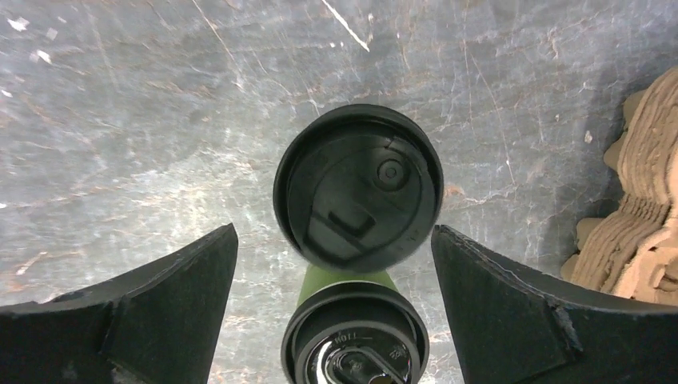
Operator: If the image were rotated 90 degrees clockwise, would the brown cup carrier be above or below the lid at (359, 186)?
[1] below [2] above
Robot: 1
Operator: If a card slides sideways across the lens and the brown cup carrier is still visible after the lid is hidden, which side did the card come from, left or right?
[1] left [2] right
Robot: 1
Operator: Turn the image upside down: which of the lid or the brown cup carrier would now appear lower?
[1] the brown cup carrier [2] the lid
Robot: 2
